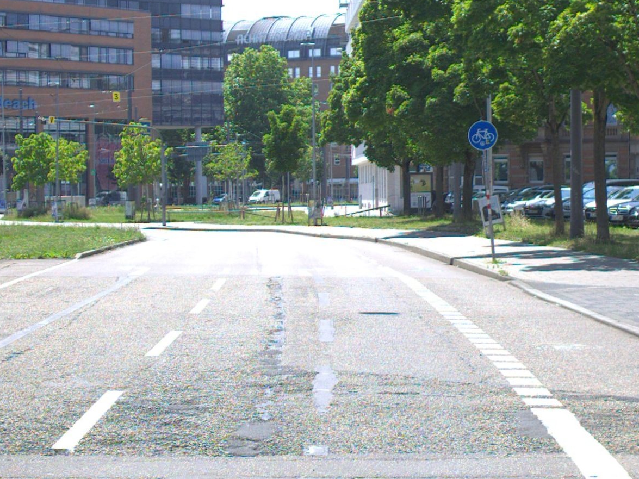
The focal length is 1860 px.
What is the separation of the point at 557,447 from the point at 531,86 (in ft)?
142

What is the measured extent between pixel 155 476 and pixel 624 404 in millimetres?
4696

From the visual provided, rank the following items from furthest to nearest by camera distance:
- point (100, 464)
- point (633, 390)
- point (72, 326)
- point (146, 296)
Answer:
point (146, 296)
point (72, 326)
point (633, 390)
point (100, 464)

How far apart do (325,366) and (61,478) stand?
20.0ft

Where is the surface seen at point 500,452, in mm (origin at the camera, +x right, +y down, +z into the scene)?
(1065, 1248, 11002)

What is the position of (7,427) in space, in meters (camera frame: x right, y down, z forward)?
(-2.01, 1.20, 12.04)

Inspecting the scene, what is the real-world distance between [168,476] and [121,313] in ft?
39.0

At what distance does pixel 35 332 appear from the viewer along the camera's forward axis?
754 inches

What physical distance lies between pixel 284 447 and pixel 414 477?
1.30 m

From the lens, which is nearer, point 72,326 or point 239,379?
point 239,379

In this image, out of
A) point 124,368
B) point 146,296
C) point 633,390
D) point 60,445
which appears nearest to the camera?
point 60,445

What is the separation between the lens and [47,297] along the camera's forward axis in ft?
82.5

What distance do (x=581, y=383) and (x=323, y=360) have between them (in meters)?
2.59

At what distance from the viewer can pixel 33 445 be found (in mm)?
11108

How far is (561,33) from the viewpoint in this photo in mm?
38998

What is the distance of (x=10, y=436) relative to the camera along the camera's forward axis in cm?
1153

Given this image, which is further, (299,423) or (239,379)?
(239,379)

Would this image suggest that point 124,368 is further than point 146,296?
No

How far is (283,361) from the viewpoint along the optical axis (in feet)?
53.3

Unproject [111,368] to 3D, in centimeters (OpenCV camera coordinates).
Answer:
(-173, 106, 1547)

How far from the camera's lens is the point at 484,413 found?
12805mm

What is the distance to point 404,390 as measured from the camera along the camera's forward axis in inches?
557

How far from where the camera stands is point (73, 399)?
13350mm
